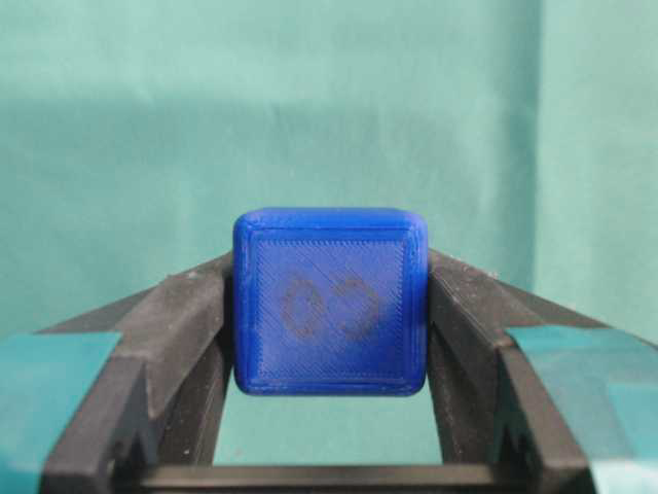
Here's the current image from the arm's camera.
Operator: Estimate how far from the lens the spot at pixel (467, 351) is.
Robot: 106 millimetres
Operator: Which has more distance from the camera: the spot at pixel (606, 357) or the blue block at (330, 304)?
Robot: The blue block at (330, 304)
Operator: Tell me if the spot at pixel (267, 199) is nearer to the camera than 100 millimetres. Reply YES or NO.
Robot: NO
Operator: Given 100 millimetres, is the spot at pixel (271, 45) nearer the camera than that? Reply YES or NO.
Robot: NO
